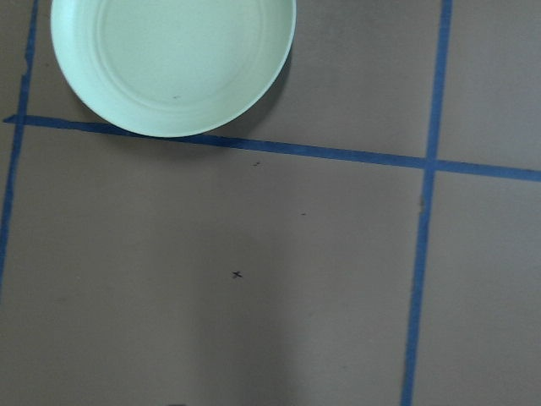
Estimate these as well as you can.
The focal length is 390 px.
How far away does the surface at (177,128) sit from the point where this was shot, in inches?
Somewhere near 14.1 in.

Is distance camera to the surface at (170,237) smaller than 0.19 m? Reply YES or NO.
NO

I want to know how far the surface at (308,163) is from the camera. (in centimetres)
Depth: 37.2 cm.

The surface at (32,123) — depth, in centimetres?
Its depth is about 39.4 cm.

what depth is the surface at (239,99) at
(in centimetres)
It's roughly 35.8 cm from the lens.

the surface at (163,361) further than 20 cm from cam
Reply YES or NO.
YES

